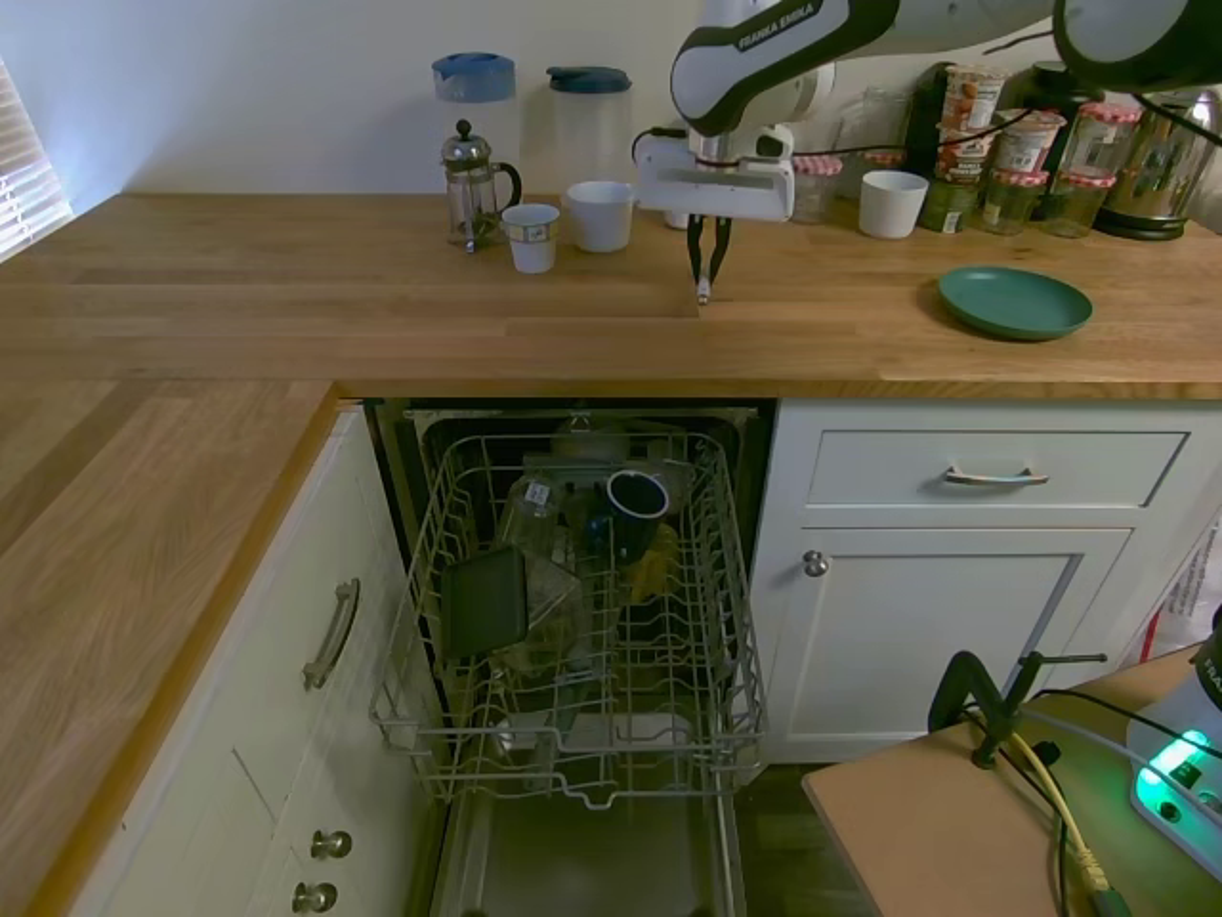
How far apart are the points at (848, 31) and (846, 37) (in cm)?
0.4
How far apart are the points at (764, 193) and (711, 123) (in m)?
0.197
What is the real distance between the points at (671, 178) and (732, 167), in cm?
7.6
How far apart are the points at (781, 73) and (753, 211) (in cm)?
27.1
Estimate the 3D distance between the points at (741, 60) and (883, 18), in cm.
13.7
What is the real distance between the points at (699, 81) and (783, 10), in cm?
10.4
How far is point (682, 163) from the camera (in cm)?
91.9
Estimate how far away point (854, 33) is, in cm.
61.1
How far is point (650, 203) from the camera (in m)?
0.956
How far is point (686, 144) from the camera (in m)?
0.903
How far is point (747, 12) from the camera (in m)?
0.789
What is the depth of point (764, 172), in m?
0.908
